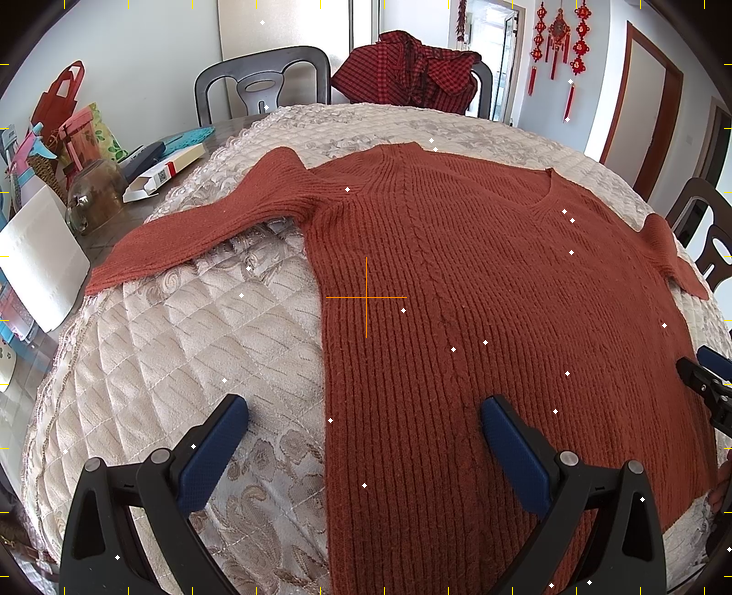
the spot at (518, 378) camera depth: 110 mm
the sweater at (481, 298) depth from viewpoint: 137 mm
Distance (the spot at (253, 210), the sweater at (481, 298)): 144 mm
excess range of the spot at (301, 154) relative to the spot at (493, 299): 148 mm
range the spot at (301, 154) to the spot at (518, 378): 309 mm
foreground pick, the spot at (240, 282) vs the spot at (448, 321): the spot at (448, 321)
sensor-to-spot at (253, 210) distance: 160 mm
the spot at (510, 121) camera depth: 2523 mm
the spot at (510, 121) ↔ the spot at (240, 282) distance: 3864 mm
